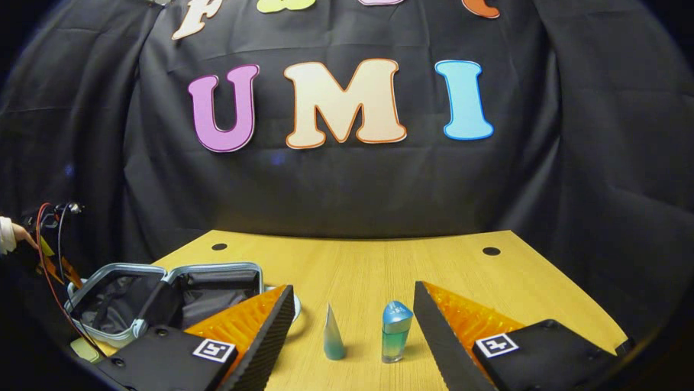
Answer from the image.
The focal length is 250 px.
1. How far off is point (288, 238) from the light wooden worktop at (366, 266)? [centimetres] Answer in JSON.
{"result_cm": 33.2}
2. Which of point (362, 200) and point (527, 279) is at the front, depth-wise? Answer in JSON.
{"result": "point (527, 279)"}
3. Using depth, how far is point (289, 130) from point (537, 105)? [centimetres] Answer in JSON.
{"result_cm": 88.6}
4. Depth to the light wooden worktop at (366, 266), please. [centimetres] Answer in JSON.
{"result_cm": 63.7}
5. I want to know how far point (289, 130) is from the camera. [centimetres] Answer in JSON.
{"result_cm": 72.1}
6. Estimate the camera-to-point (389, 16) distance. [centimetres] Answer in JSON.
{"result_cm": 62.7}
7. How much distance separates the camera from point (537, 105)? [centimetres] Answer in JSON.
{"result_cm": 62.1}
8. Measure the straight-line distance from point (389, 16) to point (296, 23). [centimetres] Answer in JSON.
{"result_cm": 33.6}
